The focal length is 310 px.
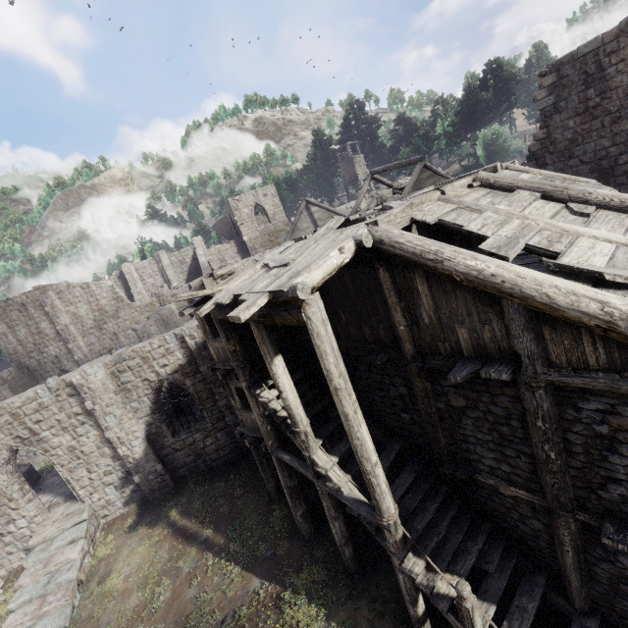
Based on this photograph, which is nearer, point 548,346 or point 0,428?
point 548,346

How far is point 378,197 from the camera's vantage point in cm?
4369

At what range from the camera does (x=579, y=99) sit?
13.4m

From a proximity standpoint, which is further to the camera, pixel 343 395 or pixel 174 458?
pixel 174 458

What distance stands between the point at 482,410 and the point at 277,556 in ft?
31.5

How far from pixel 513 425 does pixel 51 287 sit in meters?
38.0

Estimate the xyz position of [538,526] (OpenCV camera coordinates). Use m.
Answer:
(4.69, 4.44, 6.57)

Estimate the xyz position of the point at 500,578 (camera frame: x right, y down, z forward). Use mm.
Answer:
(4056, 5737, 6812)

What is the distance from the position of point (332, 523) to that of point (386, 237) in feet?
26.3

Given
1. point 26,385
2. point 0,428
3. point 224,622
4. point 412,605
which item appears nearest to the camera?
point 412,605

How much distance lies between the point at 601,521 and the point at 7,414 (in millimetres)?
20031

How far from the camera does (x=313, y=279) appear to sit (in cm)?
563

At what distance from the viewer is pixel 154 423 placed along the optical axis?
15281 mm

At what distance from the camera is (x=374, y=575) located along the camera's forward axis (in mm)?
9438

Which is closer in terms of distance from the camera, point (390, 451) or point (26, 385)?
point (390, 451)

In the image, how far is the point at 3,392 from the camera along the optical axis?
26.1 meters

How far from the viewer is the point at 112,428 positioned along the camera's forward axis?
47.5 feet

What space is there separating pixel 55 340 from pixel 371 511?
35.9m

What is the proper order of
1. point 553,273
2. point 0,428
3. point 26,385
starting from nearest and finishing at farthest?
1. point 553,273
2. point 0,428
3. point 26,385

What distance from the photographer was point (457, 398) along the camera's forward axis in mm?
6809

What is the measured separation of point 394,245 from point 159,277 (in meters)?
41.2

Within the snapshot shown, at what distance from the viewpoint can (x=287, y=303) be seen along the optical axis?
20.0 ft

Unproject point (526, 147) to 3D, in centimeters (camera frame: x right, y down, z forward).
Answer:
(2533, -1983, 3744)
